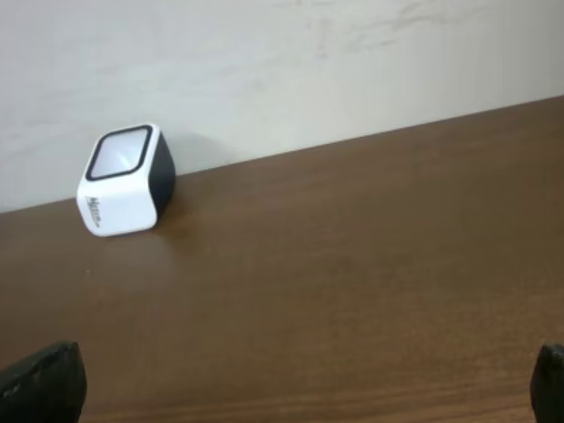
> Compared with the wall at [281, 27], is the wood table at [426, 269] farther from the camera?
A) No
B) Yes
A)
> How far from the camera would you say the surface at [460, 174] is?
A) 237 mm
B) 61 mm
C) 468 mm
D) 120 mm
C)
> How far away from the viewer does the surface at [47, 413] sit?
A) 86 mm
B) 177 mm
A)
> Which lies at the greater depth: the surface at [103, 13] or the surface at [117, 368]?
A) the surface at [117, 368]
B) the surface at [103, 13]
B)
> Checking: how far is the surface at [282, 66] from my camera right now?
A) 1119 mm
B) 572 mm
B)
